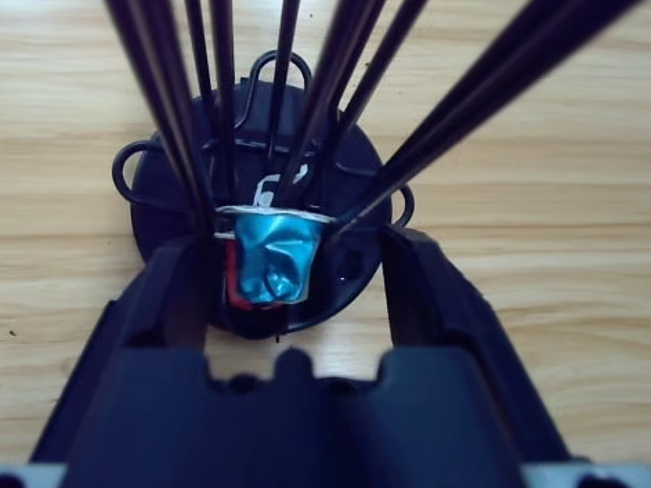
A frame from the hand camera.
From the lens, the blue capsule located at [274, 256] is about 0.110 metres away.
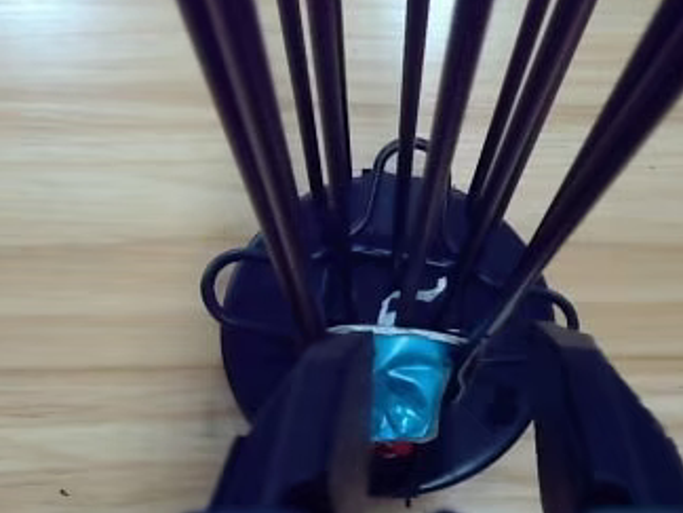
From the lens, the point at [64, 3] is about 0.268 metres away.
